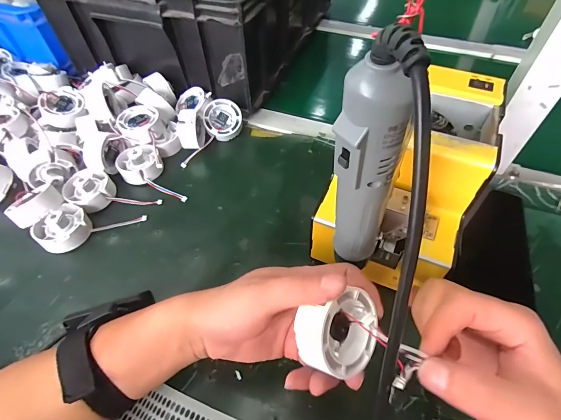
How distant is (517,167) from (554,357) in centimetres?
33.1

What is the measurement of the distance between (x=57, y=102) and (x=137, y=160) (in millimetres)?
154

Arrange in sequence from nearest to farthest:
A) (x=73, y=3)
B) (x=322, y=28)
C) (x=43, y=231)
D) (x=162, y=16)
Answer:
1. (x=43, y=231)
2. (x=162, y=16)
3. (x=73, y=3)
4. (x=322, y=28)

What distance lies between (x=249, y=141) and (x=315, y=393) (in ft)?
1.19

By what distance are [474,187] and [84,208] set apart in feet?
1.36

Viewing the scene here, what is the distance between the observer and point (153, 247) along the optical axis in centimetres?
38.5

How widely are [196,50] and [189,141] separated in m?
0.13

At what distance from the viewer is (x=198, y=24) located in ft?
1.39

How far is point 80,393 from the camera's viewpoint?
0.23m

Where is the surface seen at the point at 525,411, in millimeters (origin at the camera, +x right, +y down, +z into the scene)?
(119, 98, 162)

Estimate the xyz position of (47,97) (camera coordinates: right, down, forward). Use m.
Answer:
(-0.324, -0.157, 0.466)

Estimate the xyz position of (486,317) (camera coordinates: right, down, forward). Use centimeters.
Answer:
(11.6, 6.1, 18.8)

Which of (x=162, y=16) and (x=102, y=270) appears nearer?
(x=102, y=270)

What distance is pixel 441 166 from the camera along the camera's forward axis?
0.886 feet

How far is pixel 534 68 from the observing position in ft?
1.03

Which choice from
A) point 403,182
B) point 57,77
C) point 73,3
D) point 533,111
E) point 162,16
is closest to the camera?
point 403,182

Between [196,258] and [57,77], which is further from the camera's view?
[57,77]

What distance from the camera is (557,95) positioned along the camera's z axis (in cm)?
32.5

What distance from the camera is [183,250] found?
0.38 metres

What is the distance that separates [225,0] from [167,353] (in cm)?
38.1

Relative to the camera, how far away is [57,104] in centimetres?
46.8

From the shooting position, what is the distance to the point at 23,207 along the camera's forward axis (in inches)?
14.88

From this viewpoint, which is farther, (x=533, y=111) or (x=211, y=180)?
(x=211, y=180)
